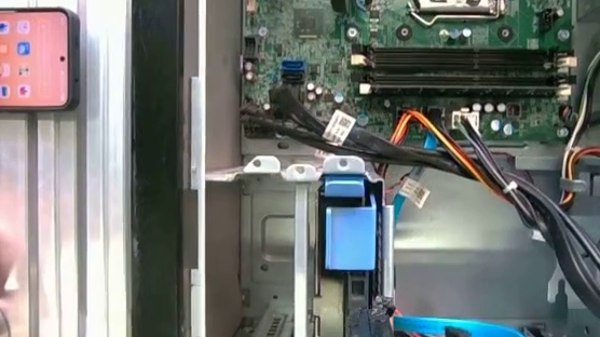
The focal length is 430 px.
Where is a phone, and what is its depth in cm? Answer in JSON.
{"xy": [35, 59], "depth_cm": 32.5}
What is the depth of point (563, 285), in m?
0.28
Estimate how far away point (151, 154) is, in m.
0.16
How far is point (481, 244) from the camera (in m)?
0.34
